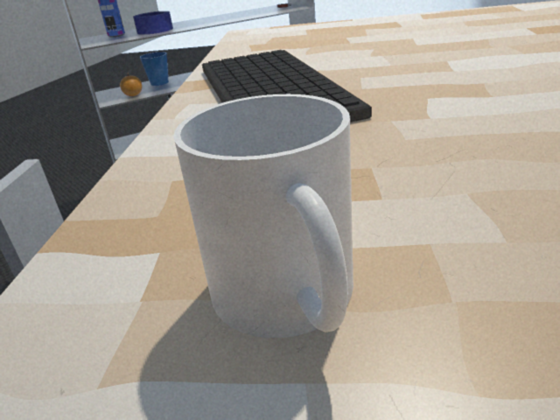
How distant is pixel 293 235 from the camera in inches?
7.74

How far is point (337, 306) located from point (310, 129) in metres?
0.105

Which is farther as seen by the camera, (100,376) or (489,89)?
(489,89)

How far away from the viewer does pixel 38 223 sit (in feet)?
4.238

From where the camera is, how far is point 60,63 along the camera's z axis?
401.1 centimetres

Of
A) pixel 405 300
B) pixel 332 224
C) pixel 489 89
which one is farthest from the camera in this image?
pixel 489 89

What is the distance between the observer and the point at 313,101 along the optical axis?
0.764 ft

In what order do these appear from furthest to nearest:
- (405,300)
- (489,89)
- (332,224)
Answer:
(489,89)
(405,300)
(332,224)

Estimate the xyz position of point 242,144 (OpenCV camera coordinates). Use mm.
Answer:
(-20, -36, 253)

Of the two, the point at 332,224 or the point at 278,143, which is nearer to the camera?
the point at 332,224

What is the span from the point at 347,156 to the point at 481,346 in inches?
4.16

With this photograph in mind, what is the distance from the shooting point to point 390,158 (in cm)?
38.2

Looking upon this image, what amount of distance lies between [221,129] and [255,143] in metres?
0.021

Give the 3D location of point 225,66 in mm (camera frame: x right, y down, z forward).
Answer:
(-77, -201, 650)

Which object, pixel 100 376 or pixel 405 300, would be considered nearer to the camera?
pixel 100 376

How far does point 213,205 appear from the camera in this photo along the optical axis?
195 millimetres

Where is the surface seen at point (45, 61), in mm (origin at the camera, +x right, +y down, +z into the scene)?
(-1959, -1237, 3858)

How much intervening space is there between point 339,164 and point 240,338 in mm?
99

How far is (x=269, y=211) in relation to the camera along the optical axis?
18.9 cm

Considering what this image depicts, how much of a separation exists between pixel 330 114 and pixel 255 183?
66 millimetres

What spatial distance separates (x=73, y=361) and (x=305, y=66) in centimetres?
47.0

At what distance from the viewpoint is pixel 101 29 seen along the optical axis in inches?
174.20

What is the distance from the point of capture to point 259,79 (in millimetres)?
567
